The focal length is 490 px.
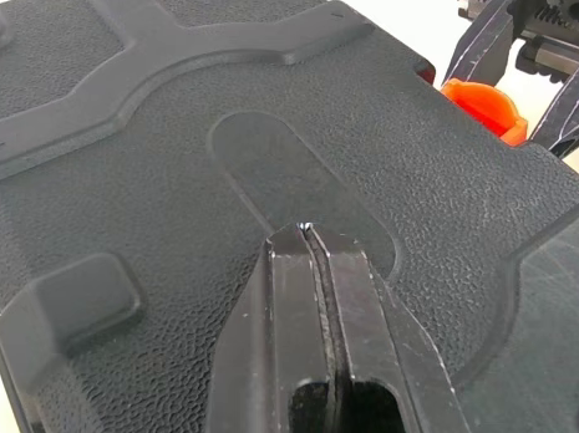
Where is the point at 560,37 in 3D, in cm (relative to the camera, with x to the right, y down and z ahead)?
(9.7, -6.4, 18.0)

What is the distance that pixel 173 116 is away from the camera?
136 mm

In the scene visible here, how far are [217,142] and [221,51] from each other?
0.122 ft

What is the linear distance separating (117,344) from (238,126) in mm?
68

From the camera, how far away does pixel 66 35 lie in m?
0.155

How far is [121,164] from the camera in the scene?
0.406 feet

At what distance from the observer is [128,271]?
105 mm

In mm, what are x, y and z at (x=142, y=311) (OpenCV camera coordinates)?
(-30, 20, 100)

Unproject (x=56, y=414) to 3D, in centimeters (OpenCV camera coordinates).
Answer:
(-4.4, 3.7, 9.0)

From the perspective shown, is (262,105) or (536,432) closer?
(536,432)

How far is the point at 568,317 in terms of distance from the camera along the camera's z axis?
11.1cm

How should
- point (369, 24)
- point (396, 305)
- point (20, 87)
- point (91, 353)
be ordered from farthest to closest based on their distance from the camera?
point (369, 24) > point (20, 87) > point (91, 353) > point (396, 305)

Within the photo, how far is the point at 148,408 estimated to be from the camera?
0.297 feet

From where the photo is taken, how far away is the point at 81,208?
115 mm

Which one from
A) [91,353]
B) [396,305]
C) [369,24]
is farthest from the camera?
[369,24]

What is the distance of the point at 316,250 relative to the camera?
8.6 cm

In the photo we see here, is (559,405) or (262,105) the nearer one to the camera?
(559,405)

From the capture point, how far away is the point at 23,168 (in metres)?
0.120

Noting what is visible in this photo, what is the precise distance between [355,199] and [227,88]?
5.2 centimetres

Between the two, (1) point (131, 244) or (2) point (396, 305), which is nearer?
(2) point (396, 305)

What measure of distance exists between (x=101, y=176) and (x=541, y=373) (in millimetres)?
109

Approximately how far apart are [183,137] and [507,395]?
0.097 m

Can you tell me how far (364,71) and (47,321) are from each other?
0.378ft
